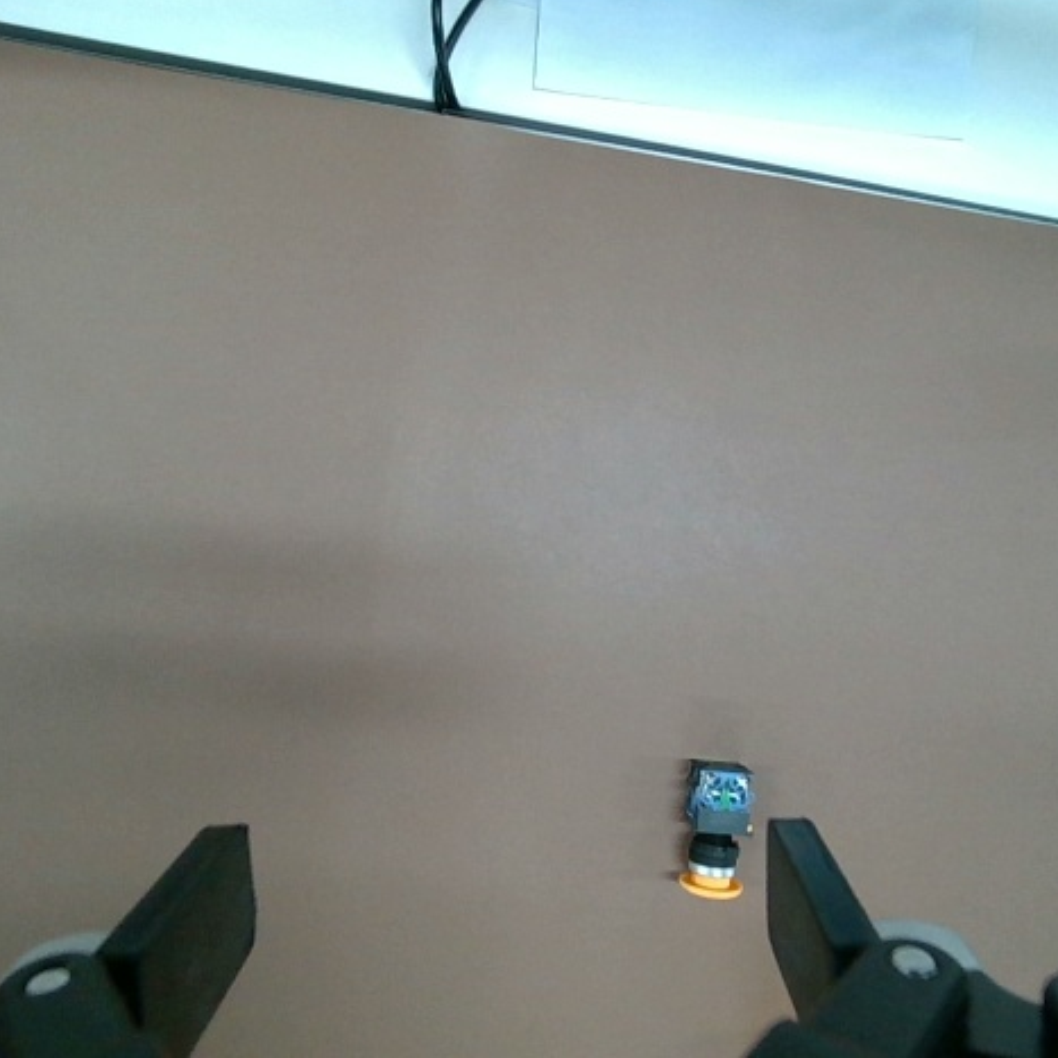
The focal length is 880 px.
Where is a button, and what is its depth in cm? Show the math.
Location: (717, 828)
Opposite edges: (710, 899), (723, 761)
Size in the image = √((723 − 710)² + (899 − 761)²) = 139 px
Real size ≈ 8.1 cm
Depth = focal length × real size / size in the image = 880 × 8.1 / 139 = 51.3 cm
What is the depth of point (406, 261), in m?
0.537
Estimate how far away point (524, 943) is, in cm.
54.4
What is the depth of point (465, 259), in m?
0.541
